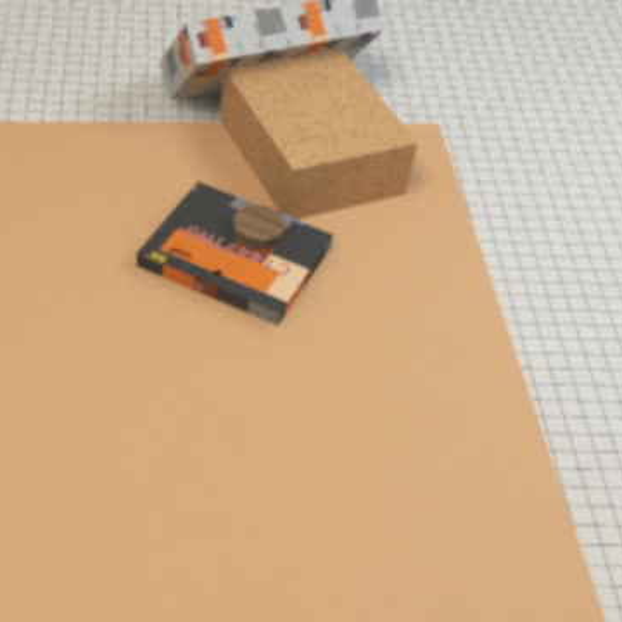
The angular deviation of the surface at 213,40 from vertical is 54 degrees.
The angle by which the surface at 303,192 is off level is 90 degrees.
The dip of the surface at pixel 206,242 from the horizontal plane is 0 degrees.
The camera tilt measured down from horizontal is 46 degrees.
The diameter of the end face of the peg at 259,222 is 3 cm.
